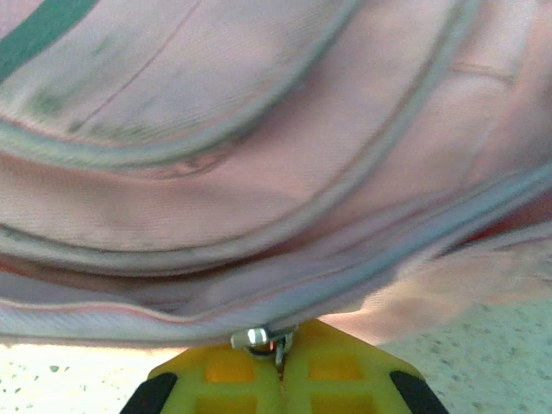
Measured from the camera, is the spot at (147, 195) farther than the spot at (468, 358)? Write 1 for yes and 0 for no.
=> 0
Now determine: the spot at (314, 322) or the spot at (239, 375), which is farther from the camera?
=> The spot at (314, 322)
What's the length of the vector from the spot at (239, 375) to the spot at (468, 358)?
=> 12.5 centimeters
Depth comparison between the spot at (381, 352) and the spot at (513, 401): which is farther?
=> The spot at (513, 401)
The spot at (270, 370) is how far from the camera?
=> 6.4 centimeters
